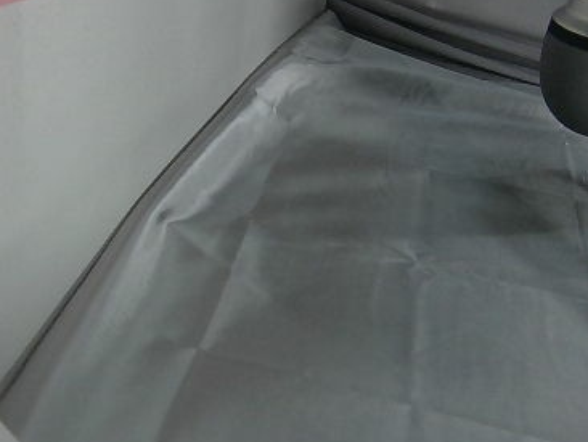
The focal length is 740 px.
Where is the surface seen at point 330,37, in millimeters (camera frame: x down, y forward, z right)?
(-306, 1231, 60)

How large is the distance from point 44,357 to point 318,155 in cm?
46.2

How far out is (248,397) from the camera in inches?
23.69

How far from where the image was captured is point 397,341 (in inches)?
27.09

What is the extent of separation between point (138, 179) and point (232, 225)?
119mm

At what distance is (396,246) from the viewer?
0.808m

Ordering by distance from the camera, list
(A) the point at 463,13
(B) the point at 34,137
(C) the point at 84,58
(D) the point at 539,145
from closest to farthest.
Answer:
(B) the point at 34,137
(C) the point at 84,58
(D) the point at 539,145
(A) the point at 463,13

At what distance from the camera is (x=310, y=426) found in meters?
0.591

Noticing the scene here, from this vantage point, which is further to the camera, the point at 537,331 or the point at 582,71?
the point at 582,71

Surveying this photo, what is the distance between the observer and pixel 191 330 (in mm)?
649

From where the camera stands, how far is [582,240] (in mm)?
889

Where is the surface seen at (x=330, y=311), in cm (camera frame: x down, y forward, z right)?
(8.4, 70.3, 3.3)

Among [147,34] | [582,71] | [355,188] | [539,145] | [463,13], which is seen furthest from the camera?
[463,13]

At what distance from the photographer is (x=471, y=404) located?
643 millimetres

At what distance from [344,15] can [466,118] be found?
0.346 meters

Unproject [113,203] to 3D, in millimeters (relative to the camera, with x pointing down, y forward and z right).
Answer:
(-16, 670, -165)

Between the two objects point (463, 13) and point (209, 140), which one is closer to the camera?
point (209, 140)

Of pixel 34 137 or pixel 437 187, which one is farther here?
pixel 437 187

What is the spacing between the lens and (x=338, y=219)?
829mm

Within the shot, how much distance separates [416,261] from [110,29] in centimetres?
40.3

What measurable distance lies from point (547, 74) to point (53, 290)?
57.4 centimetres

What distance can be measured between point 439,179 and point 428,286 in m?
0.227

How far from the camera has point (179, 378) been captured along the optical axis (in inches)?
23.84
